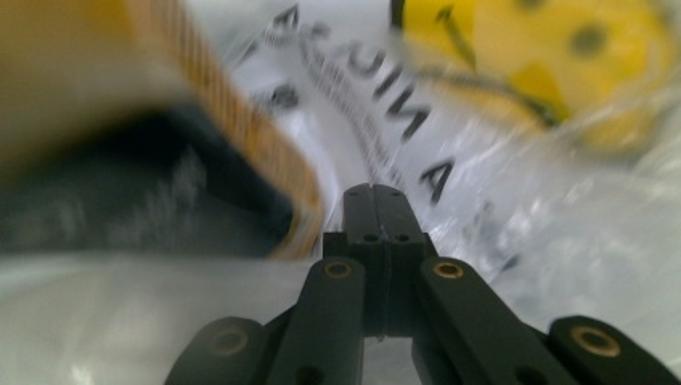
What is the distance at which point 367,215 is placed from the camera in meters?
0.092

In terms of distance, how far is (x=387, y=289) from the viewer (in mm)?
81

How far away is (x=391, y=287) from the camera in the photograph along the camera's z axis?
0.266ft

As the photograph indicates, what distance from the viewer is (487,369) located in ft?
0.154

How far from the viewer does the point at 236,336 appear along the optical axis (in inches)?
2.15

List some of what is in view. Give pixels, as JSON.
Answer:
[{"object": "bottle", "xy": [121, 161]}]
